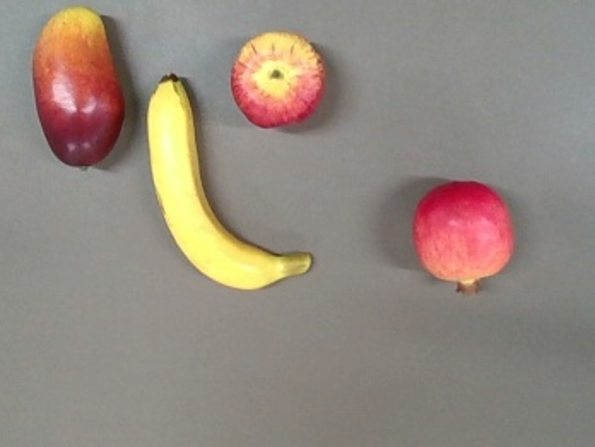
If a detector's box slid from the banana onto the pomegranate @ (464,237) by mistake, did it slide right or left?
right

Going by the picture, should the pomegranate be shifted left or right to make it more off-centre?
right

